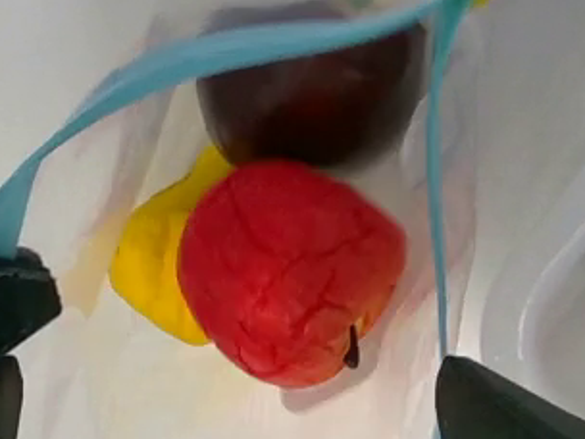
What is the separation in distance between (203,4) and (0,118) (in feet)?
0.387

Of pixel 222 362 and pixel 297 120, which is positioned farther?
pixel 222 362

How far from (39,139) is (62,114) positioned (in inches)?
0.70

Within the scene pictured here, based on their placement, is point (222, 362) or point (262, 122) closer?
point (262, 122)

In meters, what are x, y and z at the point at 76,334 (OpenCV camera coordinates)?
(-0.104, 0.055, 0.352)

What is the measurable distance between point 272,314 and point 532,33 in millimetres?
151

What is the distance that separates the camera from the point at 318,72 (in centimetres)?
21.7

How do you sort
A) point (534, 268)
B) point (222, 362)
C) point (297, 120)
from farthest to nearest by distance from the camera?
point (222, 362)
point (297, 120)
point (534, 268)

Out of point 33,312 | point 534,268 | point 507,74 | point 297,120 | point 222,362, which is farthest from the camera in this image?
point 222,362

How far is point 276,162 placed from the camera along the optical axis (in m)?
0.220

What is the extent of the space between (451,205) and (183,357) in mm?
138

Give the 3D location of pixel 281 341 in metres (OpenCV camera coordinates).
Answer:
(-0.003, 0.033, 0.201)

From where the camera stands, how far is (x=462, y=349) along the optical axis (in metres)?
0.302

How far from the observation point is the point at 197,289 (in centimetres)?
21.0

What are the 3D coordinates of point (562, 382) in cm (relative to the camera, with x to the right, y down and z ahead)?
(6.8, 4.2, 19.4)

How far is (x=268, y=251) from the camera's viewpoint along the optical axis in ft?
0.654

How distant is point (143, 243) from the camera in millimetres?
275

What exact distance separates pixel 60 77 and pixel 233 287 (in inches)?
7.42

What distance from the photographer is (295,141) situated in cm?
22.8

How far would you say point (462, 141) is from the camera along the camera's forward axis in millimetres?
291

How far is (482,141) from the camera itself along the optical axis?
289 mm
